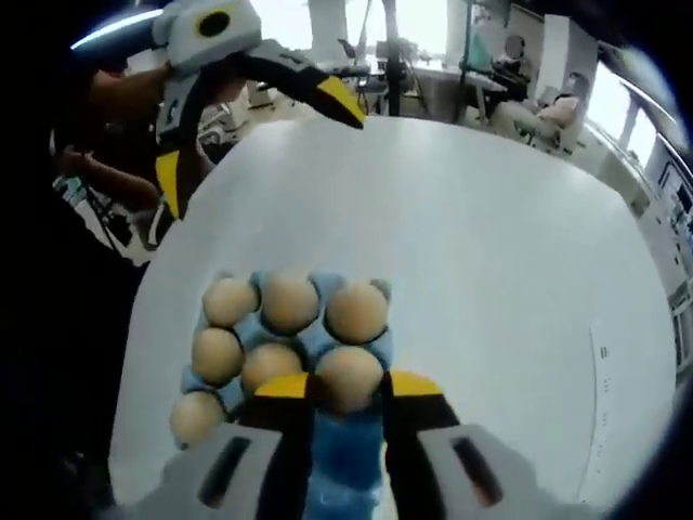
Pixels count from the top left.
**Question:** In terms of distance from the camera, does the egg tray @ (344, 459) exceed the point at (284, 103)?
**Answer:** No.

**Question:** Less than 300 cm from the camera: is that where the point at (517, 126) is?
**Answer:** Yes.

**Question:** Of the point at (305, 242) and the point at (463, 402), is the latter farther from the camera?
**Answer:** No.

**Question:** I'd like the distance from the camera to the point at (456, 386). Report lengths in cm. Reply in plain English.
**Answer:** It's 14.0 cm away.

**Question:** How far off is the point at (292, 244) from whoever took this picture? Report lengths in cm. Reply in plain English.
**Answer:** Around 22.2 cm.

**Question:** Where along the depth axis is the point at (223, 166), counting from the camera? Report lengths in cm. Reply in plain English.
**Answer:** Looks like 34.6 cm.

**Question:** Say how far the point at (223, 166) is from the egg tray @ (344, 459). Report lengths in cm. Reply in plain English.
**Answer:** About 45.1 cm, straight-line.

